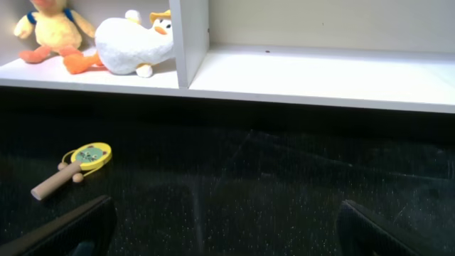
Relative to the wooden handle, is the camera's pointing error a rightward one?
yes
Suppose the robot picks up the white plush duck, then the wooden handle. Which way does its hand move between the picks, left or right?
left
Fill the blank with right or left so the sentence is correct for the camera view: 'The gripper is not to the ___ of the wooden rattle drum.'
left
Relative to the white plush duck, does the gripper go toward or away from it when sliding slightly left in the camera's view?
toward
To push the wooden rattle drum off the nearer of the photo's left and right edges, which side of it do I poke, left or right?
right
